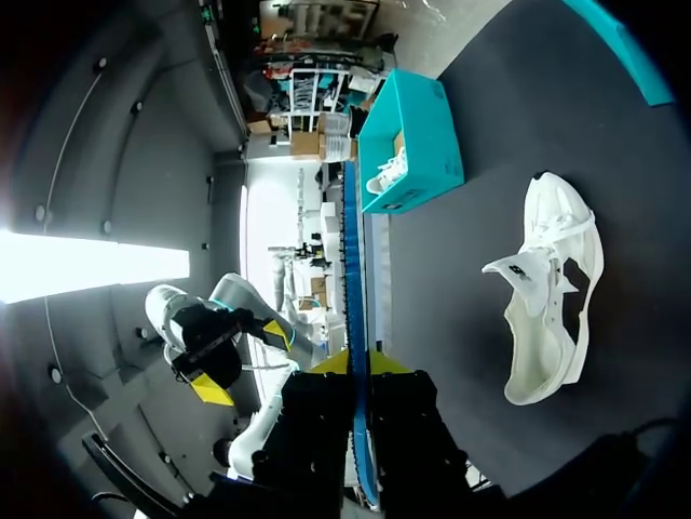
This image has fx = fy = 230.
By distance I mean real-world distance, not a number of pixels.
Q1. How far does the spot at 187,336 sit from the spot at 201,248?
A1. 187.0 inches.

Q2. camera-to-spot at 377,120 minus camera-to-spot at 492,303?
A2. 9.6 inches.

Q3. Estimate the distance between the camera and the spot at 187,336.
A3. 8.3 inches.

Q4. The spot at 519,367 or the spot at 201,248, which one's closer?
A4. The spot at 519,367.

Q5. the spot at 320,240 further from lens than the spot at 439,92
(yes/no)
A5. Yes.

